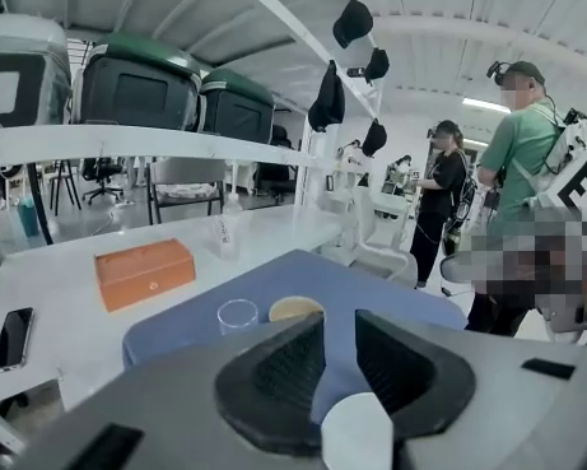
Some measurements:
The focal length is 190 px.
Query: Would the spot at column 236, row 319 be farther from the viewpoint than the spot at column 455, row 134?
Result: no
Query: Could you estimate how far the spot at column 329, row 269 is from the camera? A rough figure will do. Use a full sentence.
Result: In camera coordinates, the spot at column 329, row 269 has a depth of 66 centimetres.
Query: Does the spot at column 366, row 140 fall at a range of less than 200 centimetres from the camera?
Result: yes
